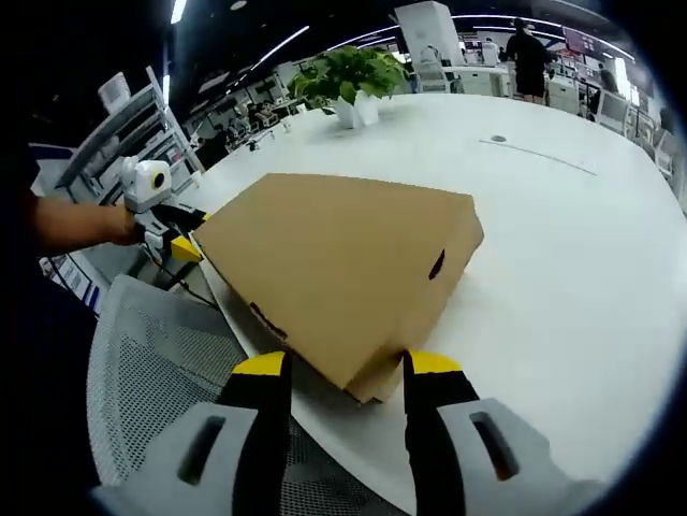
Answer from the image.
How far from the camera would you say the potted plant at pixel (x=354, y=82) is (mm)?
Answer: about 521 mm
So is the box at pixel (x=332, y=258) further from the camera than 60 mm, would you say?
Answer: yes
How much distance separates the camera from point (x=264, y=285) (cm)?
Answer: about 15.0 cm
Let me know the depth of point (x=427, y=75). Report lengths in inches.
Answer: about 90.6 in
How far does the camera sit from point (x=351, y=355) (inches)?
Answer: about 3.8 in
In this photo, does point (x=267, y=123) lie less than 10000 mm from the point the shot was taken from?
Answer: yes
